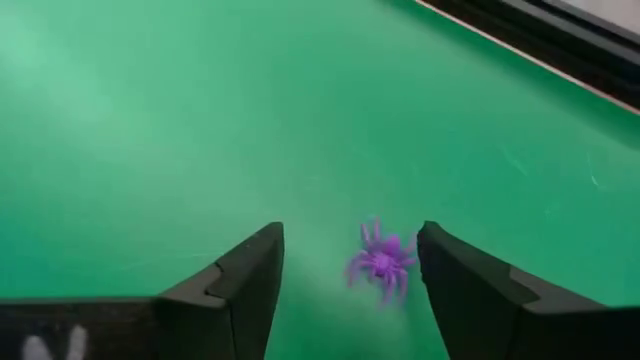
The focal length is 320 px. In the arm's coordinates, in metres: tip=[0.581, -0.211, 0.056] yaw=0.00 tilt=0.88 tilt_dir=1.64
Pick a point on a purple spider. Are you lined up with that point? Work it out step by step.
Purple spider: at (382, 261)
Going straight down, the gripper lands at: (353, 252)
Offset right in the picture ≈ 0.011 m
Offset up in the picture ≈ -0.004 m
Picture right, in the arm's axes = (cos(yaw), sin(yaw)) = (cos(0.00), sin(0.00)) = (1.000, 0.000)
Picture up, in the arm's axes = (-sin(yaw), cos(yaw)) = (0.000, 1.000)
Move = offset right × picture right + offset up × picture up = 0.011 × (1.000, 0.000) + (-0.004) × (0.000, 1.000) = (0.011, -0.004) m
Target = tip + move = (0.581, -0.211) + (0.011, -0.004) = (0.592, -0.215) m
Distance to move = √(0.011² + (-0.004)²) = 0.012 m
Lined up (within 0.02 m)? 0.012 < 0.02, so yes
